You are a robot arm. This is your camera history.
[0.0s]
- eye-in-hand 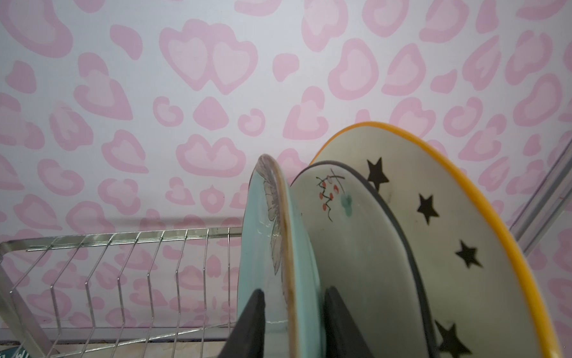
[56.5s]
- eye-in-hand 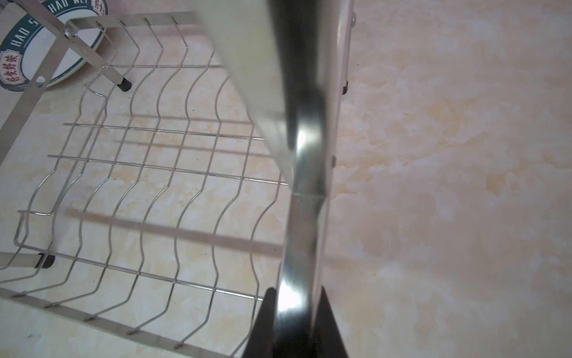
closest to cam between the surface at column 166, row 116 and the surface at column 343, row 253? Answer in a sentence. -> From the camera's viewpoint, the closer of the surface at column 166, row 116 and the surface at column 343, row 253 is the surface at column 343, row 253.
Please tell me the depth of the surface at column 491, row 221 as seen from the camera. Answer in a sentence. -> The camera depth at the surface at column 491, row 221 is 0.186 m.
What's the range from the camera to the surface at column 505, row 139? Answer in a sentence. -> In this image, the depth of the surface at column 505, row 139 is roughly 0.204 m.
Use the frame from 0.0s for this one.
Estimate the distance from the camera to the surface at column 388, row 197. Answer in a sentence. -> The picture puts the surface at column 388, row 197 at a depth of 0.122 m.
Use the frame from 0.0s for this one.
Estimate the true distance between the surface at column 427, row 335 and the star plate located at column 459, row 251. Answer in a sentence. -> Between the surface at column 427, row 335 and the star plate located at column 459, row 251, the distance is 0.034 m.
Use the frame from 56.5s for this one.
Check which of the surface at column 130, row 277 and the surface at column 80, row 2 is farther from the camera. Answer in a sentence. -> Between the surface at column 130, row 277 and the surface at column 80, row 2, the greater distance from the camera belongs to the surface at column 80, row 2.
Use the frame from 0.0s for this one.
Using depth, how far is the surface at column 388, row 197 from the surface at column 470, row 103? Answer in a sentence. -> distance from the surface at column 388, row 197 to the surface at column 470, row 103 is roughly 0.320 m
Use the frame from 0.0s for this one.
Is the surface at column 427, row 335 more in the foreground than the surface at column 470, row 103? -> Yes
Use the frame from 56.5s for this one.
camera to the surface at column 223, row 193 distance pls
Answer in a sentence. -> The estimated depth of the surface at column 223, row 193 from the camera is 0.239 m.
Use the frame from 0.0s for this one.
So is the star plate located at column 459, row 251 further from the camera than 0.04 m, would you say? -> Yes
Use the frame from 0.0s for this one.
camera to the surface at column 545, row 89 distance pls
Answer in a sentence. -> The range from the camera to the surface at column 545, row 89 is 0.313 m.
